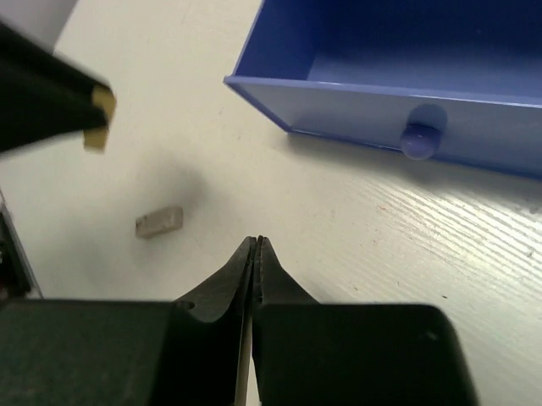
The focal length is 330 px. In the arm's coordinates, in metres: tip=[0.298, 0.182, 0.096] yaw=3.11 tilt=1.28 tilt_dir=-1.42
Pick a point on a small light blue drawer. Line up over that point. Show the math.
Small light blue drawer: pixel (434, 79)
Going straight down, the gripper lands at: (328, 270)
Gap right in the image: about 0.080 m
Gap up in the image: about 0.113 m
Image right, in the arm's axes = (cos(yaw), sin(yaw)) = (cos(3.11), sin(3.11)) = (-1.000, 0.032)
Image up, in the arm's axes = (-sin(yaw), cos(yaw)) = (-0.032, -1.000)
Move = gap right * image right + gap up * image up = 0.080 * (-1.000, 0.032) + 0.113 * (-0.032, -1.000) = (-0.084, -0.110) m
New position = tip + move = (0.298, 0.182) + (-0.084, -0.110) = (0.214, 0.072) m
Distance to move = sqrt((-0.084)^2 + (-0.110)^2) = 0.138 m
Lined up already (within 0.02 m)? 0.138 >= 0.02, so no
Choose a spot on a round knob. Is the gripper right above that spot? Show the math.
Round knob: pixel (420, 139)
Going straight down, the gripper lands at: (328, 270)
Gap right in the image: about 0.069 m
Gap up in the image: about 0.051 m
Image right, in the arm's axes = (cos(yaw), sin(yaw)) = (cos(3.11), sin(3.11)) = (-1.000, 0.032)
Image up, in the arm's axes = (-sin(yaw), cos(yaw)) = (-0.032, -1.000)
Move = gap right * image right + gap up * image up = 0.069 * (-1.000, 0.032) + 0.051 * (-0.032, -1.000) = (-0.071, -0.049) m
New position = tip + move = (0.298, 0.182) + (-0.071, -0.049) = (0.227, 0.133) m
Distance to move = sqrt((-0.071)^2 + (-0.049)^2) = 0.086 m
Lined up (within 0.02 m)? 0.086 >= 0.02, so no
